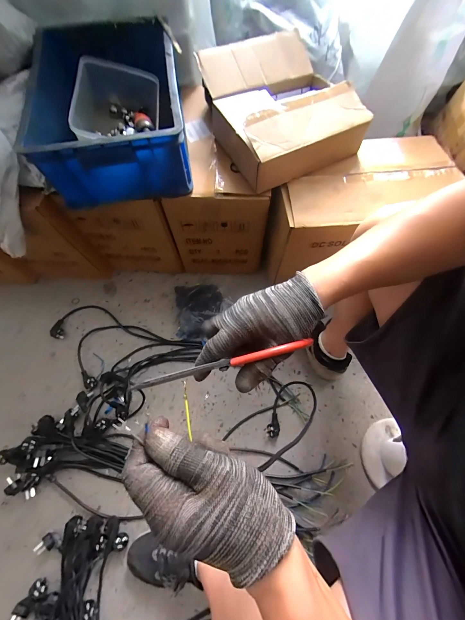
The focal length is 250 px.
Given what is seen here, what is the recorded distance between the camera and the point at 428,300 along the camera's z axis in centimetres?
36.7

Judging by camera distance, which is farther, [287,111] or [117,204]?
[117,204]

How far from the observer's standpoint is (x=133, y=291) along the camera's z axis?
0.878m

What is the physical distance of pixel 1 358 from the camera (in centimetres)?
79.3

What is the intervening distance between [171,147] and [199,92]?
0.345 metres

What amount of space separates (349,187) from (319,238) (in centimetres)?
12.8

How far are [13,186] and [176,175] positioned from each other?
35.1cm

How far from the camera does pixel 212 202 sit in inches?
22.93

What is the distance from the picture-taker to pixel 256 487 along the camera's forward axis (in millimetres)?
183

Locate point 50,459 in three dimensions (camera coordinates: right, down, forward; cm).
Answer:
(-48.5, 39.8, 65.5)

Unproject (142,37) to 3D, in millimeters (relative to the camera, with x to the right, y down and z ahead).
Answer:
(-209, -632, 571)

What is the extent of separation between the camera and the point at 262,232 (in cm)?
67.3

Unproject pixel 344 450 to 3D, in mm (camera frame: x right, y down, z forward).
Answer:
(310, 387, 679)

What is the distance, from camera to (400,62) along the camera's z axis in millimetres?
597

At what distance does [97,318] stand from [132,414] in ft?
1.117

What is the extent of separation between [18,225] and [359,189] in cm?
78.7

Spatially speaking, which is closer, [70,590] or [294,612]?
[294,612]

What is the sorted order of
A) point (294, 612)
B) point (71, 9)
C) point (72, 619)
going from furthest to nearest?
point (71, 9), point (72, 619), point (294, 612)

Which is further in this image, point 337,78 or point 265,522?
point 337,78

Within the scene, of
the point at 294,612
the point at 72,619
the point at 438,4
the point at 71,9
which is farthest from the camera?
the point at 71,9

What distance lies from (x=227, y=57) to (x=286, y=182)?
0.319 meters

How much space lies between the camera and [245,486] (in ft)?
0.590

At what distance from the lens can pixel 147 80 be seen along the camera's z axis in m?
0.576
